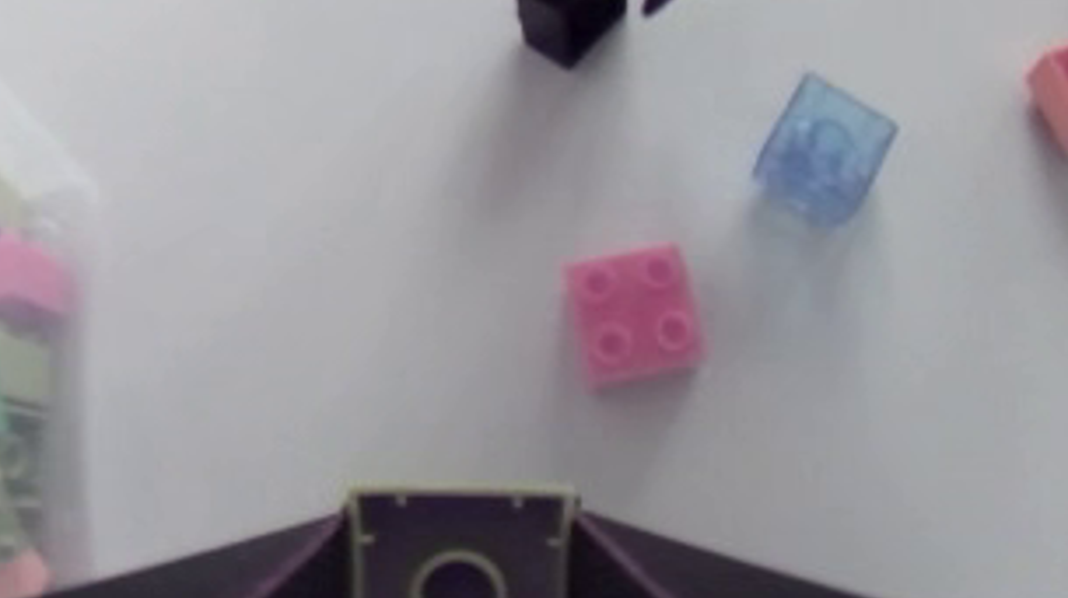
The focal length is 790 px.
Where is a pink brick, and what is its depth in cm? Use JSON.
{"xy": [632, 312], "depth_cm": 19.8}
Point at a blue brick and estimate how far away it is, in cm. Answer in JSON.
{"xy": [824, 145], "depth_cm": 19.9}
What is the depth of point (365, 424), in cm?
22.3
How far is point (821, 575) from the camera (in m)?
0.192
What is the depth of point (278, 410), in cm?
22.9
